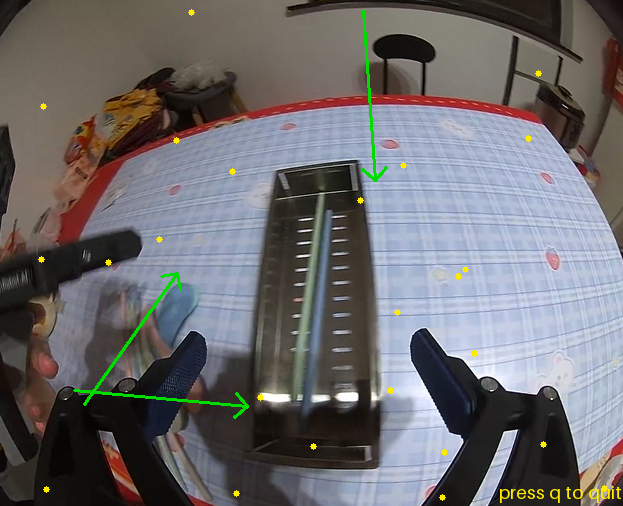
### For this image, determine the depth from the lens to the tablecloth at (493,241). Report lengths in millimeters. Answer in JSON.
{"answer_mm": 225}

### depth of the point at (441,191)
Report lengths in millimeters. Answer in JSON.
{"answer_mm": 272}

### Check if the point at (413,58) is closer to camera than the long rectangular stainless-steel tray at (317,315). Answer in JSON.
{"answer": false}

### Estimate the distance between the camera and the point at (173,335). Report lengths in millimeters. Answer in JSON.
{"answer_mm": 228}

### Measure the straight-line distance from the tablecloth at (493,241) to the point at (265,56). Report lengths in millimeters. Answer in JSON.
{"answer_mm": 1185}

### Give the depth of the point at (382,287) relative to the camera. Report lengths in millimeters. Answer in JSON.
{"answer_mm": 227}

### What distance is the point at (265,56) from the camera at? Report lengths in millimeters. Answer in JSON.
{"answer_mm": 893}

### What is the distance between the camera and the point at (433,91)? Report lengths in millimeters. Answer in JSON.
{"answer_mm": 960}

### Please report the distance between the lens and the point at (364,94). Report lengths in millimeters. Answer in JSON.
{"answer_mm": 1041}

